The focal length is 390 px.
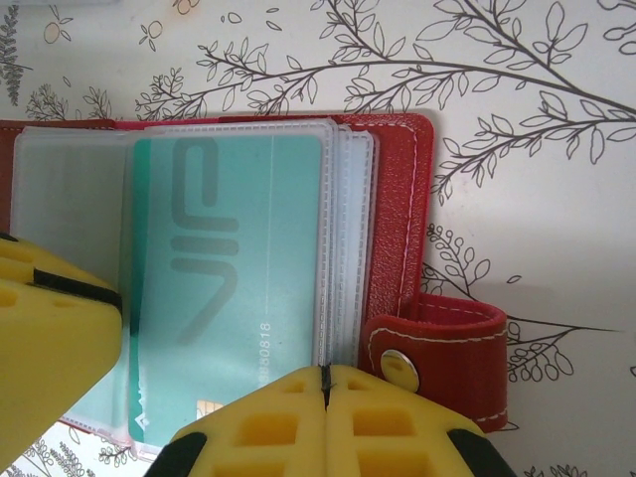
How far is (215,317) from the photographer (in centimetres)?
10.1

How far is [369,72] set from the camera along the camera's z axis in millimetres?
97

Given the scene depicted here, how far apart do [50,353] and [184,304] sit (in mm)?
33

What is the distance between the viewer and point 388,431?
0.235 ft

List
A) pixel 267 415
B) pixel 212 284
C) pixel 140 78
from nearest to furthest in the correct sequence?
pixel 267 415 → pixel 212 284 → pixel 140 78

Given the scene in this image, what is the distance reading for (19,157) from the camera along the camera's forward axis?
0.437 ft

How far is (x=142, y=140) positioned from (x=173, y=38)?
0.125 feet

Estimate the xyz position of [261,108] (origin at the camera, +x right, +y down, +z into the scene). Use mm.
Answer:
(-17, -36, 109)

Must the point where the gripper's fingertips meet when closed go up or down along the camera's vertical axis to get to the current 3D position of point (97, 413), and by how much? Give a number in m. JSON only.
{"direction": "down", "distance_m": 0.020}

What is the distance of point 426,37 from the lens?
92mm

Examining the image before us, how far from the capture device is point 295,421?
0.069 metres

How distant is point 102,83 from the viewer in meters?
0.134

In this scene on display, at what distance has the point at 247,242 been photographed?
0.098 metres

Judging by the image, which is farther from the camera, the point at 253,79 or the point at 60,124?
the point at 60,124

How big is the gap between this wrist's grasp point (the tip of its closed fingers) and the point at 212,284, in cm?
3.9

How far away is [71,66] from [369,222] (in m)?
0.128

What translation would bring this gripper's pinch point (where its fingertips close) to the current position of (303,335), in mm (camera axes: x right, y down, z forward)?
(-5, -12, 1)

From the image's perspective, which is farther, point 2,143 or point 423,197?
point 2,143

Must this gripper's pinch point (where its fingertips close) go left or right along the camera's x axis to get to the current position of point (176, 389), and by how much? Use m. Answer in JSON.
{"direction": "left", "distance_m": 0.041}

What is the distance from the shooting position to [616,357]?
7.7 cm

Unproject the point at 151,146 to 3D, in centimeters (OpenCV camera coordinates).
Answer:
(-4.7, -2.5, 10.7)

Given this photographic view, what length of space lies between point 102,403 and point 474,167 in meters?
0.128

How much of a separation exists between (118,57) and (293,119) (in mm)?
73

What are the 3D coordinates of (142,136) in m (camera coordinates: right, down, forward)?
(-0.052, -0.029, 0.112)

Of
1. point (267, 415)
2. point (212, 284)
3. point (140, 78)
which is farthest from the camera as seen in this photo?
point (140, 78)

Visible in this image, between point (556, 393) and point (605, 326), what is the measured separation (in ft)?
0.056
